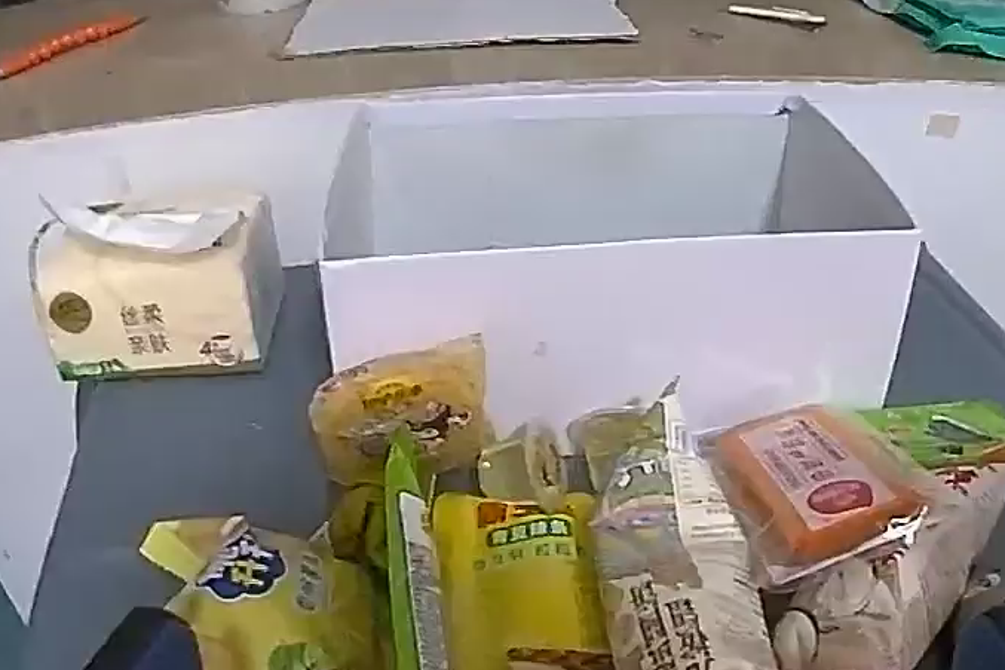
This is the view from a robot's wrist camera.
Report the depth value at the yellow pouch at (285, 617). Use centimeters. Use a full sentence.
Measured from the camera, the yellow pouch at (285, 617) is 30.1 cm away.
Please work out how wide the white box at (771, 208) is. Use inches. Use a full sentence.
The true width of the white box at (771, 208) is 10.9 in.
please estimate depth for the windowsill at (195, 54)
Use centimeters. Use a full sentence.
In camera coordinates, the windowsill at (195, 54) has a depth of 65.3 cm.
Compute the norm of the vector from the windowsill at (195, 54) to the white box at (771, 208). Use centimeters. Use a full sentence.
In the real scene, the windowsill at (195, 54) and the white box at (771, 208) are separated by 46.1 cm, point to point.
